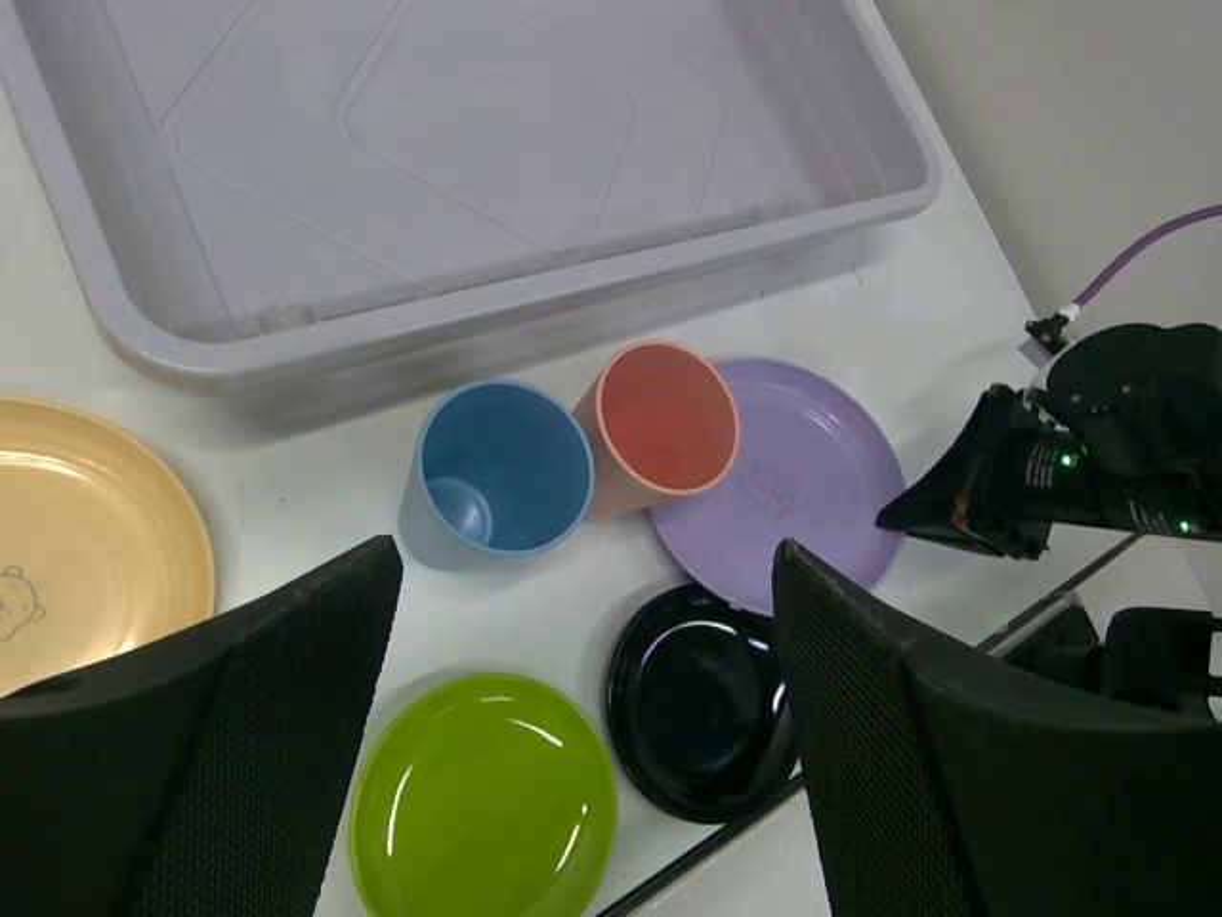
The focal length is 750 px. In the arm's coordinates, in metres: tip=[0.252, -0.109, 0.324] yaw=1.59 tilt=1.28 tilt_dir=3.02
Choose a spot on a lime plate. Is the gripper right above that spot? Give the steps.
Lime plate: pixel (485, 812)
Where the gripper would land: (369, 677)
Gap right in the image ≈ 0.071 m
Gap up in the image ≈ -0.070 m
Image right, in the arm's axes = (cos(yaw), sin(yaw)) = (cos(1.59), sin(1.59)) = (-0.019, 1.000)
Image up, in the arm's axes = (-sin(yaw), cos(yaw)) = (-1.000, -0.019)
Move = gap right · image right + gap up · image up = 0.071 · (-0.019, 1.000) + (-0.070) · (-1.000, -0.019) = (0.069, 0.072) m
Target = tip + move = (0.252, -0.109) + (0.069, 0.072) = (0.321, -0.037) m
Length of the move = √(0.069² + 0.072²) = 0.100 m
Lined up (within 0.02 m)? 0.100 ≥ 0.02, so no
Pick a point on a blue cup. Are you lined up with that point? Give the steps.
Blue cup: pixel (503, 467)
Where the gripper would land: (369, 677)
Gap right in the image ≈ 0.053 m
Gap up in the image ≈ 0.116 m
Image right, in the arm's axes = (cos(yaw), sin(yaw)) = (cos(1.59), sin(1.59)) = (-0.019, 1.000)
Image up, in the arm's axes = (-sin(yaw), cos(yaw)) = (-1.000, -0.019)
Move = gap right · image right + gap up · image up = 0.053 · (-0.019, 1.000) + 0.116 · (-1.000, -0.019) = (-0.117, 0.051) m
Target = tip + move = (0.252, -0.109) + (-0.117, 0.051) = (0.135, -0.058) m
Length of the move = √((-0.117)² + 0.051²) = 0.128 m
Lined up (within 0.02 m)? 0.128 ≥ 0.02, so no
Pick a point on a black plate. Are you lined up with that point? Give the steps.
Black plate: pixel (697, 711)
Where the gripper would land: (369, 677)
Gap right in the image ≈ 0.209 m
Gap up in the image ≈ -0.012 m
Image right, in the arm's axes = (cos(yaw), sin(yaw)) = (cos(1.59), sin(1.59)) = (-0.019, 1.000)
Image up, in the arm's axes = (-sin(yaw), cos(yaw)) = (-1.000, -0.019)
Move = gap right · image right + gap up · image up = 0.209 · (-0.019, 1.000) + (-0.012) · (-1.000, -0.019) = (0.008, 0.209) m
Target = tip + move = (0.252, -0.109) + (0.008, 0.209) = (0.260, 0.100) m
Length of the move = √(0.008² + 0.209²) = 0.209 m
Lined up (within 0.02 m)? 0.209 ≥ 0.02, so no
